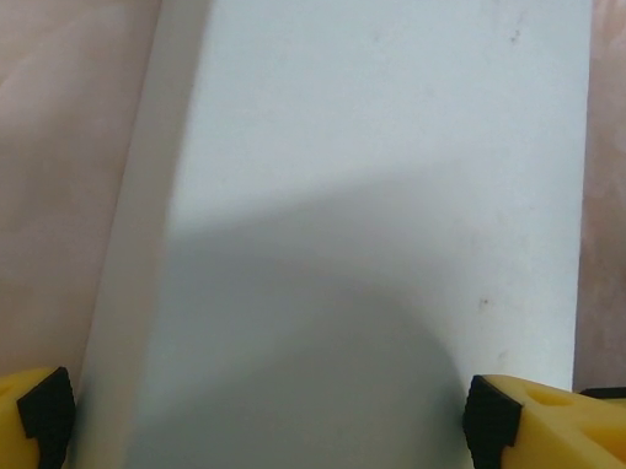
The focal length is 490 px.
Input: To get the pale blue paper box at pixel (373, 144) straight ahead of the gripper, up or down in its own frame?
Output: Up
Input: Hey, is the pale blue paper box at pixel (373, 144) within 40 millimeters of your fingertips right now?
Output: No
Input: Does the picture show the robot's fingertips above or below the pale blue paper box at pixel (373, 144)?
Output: Below
